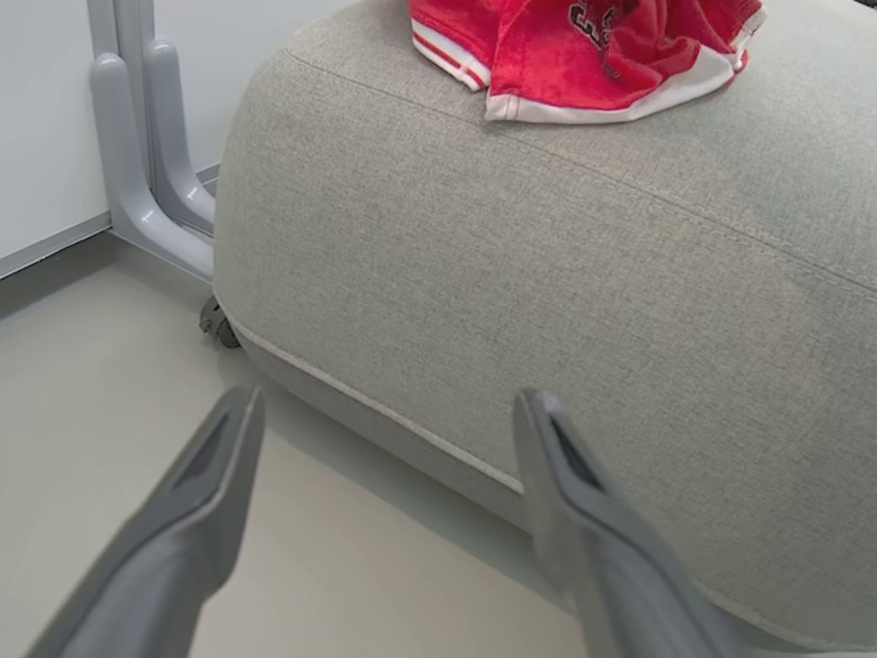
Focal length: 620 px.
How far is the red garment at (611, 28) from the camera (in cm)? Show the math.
Actual size ~ 21.1 cm
Endpoints: (413, 28), (754, 28)
Size in pixels = 754 - 413 = 341 px
Depth = focal length * actual size / size in pixels = 620 * 21.1 / 341 = 38.4 cm
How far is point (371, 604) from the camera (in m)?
0.505
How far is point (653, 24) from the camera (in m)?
0.355
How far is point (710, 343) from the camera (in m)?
0.343
